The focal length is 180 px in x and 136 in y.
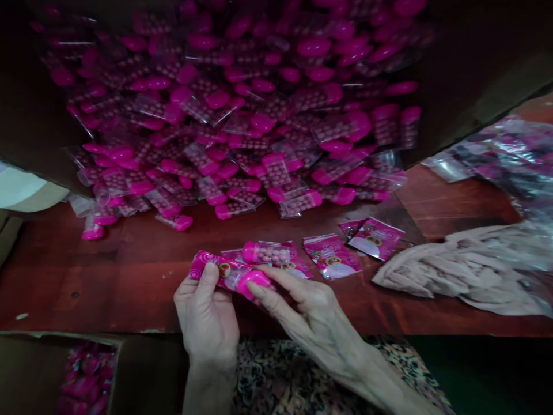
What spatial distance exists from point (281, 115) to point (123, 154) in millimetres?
256

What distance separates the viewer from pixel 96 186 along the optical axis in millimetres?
245

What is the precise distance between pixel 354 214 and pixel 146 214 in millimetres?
375

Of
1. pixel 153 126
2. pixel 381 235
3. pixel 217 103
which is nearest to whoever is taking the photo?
pixel 153 126

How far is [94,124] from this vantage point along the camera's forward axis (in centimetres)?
21.9

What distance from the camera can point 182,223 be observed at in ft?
0.96

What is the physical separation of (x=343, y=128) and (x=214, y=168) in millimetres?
199

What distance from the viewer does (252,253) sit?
28.1 centimetres

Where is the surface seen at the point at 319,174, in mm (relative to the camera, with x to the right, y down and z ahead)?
(69, -75, 348)

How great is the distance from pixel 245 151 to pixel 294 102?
123 mm

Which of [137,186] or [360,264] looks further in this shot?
[360,264]

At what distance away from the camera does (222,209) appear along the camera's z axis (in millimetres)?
312

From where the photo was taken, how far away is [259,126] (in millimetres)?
291

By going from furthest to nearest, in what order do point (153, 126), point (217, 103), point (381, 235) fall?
1. point (381, 235)
2. point (217, 103)
3. point (153, 126)

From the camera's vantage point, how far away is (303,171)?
0.37m

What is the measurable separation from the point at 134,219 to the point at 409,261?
45.2 centimetres

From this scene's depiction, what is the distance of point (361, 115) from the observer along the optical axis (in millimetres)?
293

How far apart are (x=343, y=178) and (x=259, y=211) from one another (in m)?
0.15

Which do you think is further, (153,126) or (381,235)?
(381,235)

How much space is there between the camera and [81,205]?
0.29 m

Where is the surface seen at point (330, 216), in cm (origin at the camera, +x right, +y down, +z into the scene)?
(8.5, 1.9, 34.7)

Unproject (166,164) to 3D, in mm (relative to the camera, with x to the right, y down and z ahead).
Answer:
(-169, -90, 249)

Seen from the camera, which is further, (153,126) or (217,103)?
(217,103)
